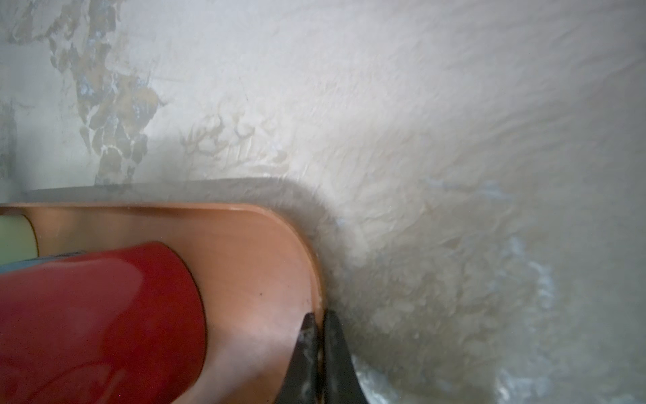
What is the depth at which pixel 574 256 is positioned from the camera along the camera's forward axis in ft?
0.221

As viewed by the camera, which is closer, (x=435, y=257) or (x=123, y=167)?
(x=435, y=257)

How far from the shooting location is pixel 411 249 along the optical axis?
0.085 meters

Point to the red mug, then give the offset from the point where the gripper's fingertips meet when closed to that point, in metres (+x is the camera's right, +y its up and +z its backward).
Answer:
(98,314), offset (-0.083, 0.009, 0.008)

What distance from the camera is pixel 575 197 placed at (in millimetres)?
67

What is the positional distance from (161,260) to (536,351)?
158mm

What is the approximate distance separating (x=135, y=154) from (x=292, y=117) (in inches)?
4.75

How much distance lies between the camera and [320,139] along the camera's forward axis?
0.099 m

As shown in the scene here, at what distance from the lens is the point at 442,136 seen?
8.0 centimetres

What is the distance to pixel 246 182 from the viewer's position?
115mm

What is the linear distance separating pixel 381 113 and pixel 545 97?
0.161 feet

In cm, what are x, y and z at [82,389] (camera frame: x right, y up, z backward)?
(-8.2, -6.2, -7.8)

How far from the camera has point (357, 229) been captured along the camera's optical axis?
93 mm

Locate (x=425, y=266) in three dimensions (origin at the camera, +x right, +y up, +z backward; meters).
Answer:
(0.039, -0.023, -0.083)

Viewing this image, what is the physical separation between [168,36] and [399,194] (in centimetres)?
16.0

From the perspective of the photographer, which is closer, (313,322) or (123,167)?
(313,322)

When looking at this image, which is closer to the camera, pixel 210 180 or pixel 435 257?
pixel 435 257

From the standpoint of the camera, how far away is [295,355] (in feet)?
0.231
